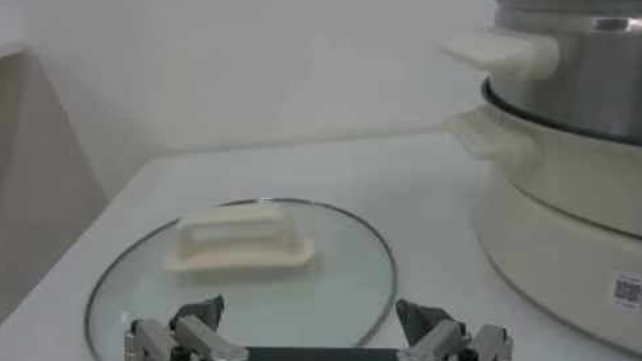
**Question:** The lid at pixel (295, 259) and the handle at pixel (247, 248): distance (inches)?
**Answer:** Roughly 1.9 in in a straight line.

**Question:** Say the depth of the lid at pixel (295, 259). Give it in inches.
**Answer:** About 15.1 in from the camera.

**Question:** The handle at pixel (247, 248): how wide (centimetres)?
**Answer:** It's about 5.7 cm across.

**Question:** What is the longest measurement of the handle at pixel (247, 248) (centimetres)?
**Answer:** Approximately 11.4 cm.

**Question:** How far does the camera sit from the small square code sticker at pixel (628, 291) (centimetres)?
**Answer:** Looks like 26.0 cm.

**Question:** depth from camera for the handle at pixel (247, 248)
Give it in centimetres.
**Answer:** The depth is 40.1 cm.

